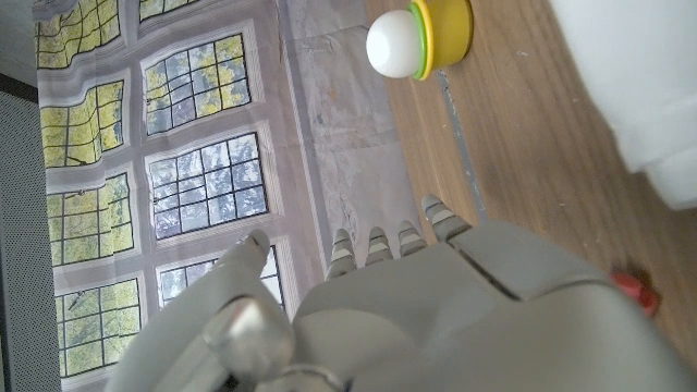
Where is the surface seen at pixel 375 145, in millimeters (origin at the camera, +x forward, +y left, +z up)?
(509, -67, 111)

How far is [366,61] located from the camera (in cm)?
53.2

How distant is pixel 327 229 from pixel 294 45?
1.267 ft

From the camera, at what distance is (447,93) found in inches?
9.73

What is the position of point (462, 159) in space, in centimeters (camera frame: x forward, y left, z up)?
(24.8, -12.2, 4.1)

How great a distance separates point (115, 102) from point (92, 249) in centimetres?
33.4

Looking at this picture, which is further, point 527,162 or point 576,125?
point 527,162

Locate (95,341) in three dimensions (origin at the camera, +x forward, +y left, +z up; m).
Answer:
(0.553, 0.566, -0.291)

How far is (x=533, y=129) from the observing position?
14.7 cm

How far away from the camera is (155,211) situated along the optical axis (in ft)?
1.78

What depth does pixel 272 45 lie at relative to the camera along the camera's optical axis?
548 mm

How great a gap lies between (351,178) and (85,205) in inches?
26.40

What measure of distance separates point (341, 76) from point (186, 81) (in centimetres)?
36.1

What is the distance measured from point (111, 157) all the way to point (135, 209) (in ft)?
0.47

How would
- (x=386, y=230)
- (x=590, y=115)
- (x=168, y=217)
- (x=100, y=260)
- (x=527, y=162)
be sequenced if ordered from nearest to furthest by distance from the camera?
(x=590, y=115) → (x=527, y=162) → (x=386, y=230) → (x=168, y=217) → (x=100, y=260)

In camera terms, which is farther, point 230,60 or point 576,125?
point 230,60

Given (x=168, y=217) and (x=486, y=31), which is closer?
(x=486, y=31)

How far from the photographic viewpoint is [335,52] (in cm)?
53.8

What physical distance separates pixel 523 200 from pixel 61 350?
89.2 centimetres

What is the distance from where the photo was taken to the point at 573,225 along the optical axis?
0.14 metres

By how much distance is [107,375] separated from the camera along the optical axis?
54.2 cm

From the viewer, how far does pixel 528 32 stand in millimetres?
134

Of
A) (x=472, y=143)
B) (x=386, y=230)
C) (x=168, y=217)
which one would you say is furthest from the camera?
(x=168, y=217)
